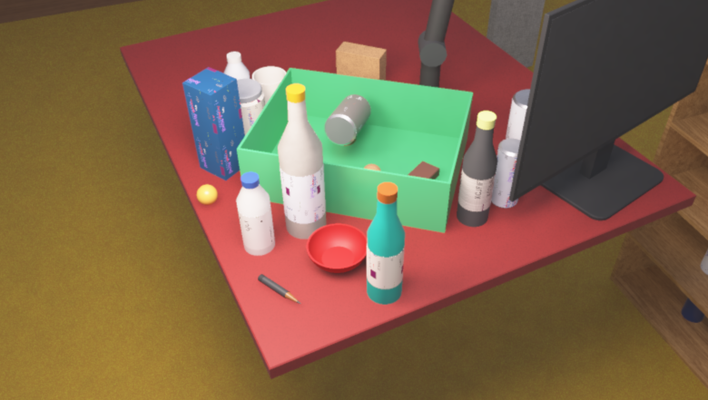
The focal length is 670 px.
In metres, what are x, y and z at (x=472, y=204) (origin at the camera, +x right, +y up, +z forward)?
(0.216, -0.008, 1.221)

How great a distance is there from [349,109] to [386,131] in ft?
0.585

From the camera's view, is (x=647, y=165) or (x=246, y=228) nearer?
(x=246, y=228)

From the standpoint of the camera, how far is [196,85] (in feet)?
4.097

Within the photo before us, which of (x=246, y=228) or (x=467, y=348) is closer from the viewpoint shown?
(x=246, y=228)

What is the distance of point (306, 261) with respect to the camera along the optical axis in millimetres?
1196

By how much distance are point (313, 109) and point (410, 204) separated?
41.0cm

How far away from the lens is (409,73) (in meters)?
1.668

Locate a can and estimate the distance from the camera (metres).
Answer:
(348, 120), 1.295 metres

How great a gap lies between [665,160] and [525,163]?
1010 mm

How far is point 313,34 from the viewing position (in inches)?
71.63

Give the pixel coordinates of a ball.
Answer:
(207, 194)

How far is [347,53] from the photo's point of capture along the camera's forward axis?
1557mm

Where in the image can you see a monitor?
[612,86]

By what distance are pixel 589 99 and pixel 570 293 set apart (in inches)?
48.12

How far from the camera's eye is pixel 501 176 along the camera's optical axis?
1.246 metres

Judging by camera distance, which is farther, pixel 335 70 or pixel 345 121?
pixel 335 70

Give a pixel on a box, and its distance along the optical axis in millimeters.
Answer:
(361, 61), 1555 millimeters

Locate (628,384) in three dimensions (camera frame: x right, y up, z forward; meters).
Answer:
(0.801, -0.538, 1.959)

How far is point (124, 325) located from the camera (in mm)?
2134

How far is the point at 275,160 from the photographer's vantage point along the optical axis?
1.238 metres
